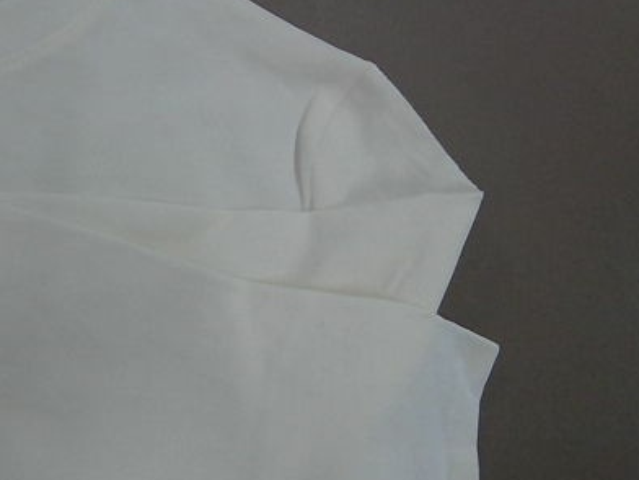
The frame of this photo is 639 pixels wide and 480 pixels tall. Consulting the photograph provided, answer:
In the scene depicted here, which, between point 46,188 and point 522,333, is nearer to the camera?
point 46,188

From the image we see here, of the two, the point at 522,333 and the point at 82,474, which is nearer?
the point at 82,474

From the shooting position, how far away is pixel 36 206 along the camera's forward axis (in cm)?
25.4

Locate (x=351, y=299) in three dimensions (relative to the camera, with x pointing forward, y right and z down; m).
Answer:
(0.295, 0.012, 0.023)

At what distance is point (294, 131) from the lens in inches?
12.27

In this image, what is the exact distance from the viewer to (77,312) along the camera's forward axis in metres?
0.25

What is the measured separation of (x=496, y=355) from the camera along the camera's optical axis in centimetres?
31.6

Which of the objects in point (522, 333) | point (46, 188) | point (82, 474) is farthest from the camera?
point (522, 333)

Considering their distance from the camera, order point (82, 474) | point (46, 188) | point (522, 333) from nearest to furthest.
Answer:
point (82, 474)
point (46, 188)
point (522, 333)

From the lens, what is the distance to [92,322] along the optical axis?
249 millimetres

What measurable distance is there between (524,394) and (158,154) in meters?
0.17

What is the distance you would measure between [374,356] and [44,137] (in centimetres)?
14.5

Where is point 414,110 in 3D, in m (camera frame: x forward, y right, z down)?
(0.344, 0.043, -0.059)

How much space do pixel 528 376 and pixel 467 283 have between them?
0.148ft

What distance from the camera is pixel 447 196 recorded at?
13.17 inches

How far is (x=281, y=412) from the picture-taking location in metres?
0.27

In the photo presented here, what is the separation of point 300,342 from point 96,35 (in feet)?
0.46

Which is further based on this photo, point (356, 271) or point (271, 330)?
point (356, 271)

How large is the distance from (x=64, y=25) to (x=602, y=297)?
260 mm

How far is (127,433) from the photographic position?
0.24m

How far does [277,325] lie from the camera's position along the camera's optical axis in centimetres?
27.8

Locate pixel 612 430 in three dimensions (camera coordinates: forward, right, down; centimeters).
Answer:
(32.8, 12.3, 8.0)

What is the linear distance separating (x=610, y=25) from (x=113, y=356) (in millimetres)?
334
